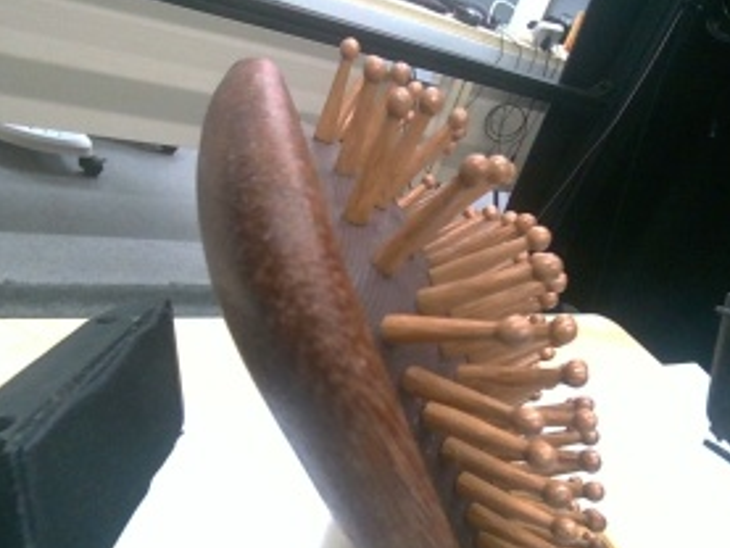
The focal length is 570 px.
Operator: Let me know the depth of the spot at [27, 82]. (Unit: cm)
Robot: 110.6 centimeters
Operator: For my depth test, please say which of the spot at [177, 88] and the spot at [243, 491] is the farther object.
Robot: the spot at [177, 88]
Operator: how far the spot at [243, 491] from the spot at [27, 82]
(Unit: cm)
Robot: 113.0 centimeters
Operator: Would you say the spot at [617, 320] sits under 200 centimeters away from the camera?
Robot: yes
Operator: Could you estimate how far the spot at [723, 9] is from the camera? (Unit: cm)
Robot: 117.0 centimeters
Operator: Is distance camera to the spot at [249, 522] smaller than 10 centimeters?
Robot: no
